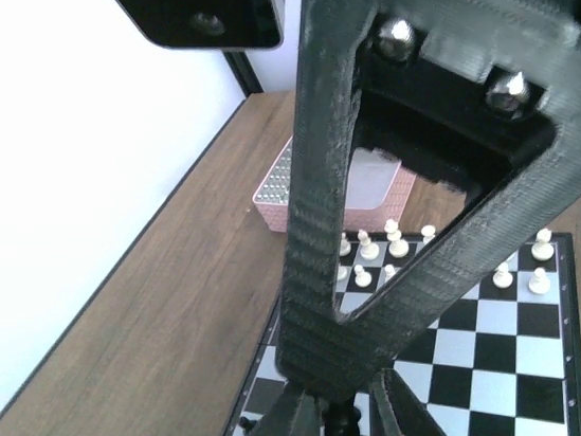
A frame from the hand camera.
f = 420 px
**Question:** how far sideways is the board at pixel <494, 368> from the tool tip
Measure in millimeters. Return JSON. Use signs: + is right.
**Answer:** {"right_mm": 116}

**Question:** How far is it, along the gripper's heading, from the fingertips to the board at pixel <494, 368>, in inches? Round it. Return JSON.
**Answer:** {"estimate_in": 7}

